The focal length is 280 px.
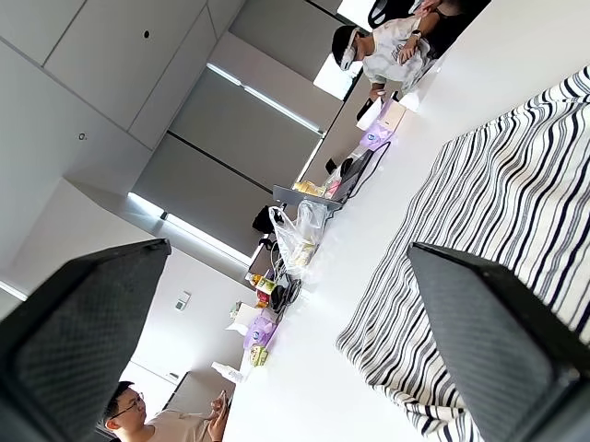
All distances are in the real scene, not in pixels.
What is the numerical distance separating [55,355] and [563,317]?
7.87 inches

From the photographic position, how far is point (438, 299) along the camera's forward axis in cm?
7.8

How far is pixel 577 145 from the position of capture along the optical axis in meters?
0.19

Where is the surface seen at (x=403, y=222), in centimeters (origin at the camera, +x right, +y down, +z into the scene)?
(14.9, -1.9, 38.5)

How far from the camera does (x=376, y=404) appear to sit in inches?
9.51

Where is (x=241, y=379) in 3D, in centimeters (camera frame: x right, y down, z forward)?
(-17.1, 45.8, 88.9)

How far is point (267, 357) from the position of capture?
765 millimetres

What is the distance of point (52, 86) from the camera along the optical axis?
198.0 centimetres

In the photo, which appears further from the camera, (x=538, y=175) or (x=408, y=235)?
(x=408, y=235)

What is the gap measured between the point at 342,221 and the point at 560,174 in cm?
62.5

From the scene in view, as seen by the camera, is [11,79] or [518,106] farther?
[11,79]

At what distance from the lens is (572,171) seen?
7.04 inches

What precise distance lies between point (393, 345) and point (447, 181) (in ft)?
0.68

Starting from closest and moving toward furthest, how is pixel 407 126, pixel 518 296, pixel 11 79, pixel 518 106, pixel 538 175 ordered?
1. pixel 518 296
2. pixel 538 175
3. pixel 518 106
4. pixel 407 126
5. pixel 11 79

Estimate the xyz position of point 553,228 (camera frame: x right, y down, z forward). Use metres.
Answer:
(0.158, -0.004, 0.171)

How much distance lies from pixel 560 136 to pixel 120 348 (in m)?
0.29

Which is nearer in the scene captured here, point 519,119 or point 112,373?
point 112,373

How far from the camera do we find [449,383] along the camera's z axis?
0.18 m

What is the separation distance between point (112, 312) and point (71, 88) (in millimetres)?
2898

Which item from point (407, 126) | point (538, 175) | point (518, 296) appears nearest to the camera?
point (518, 296)

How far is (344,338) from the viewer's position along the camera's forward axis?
0.37 m

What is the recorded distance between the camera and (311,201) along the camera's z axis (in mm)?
997

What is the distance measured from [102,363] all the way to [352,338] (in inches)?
12.57
